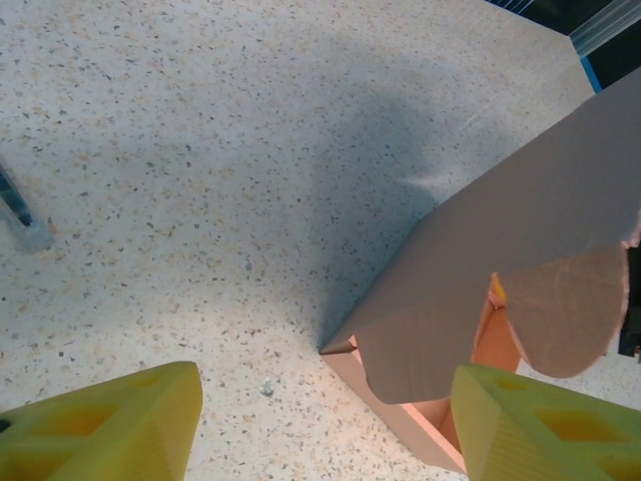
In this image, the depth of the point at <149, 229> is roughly twenty-two centimetres.
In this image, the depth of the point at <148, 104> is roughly twenty-four centimetres.
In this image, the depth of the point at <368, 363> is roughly twenty centimetres.
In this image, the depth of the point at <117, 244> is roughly twenty-one centimetres.
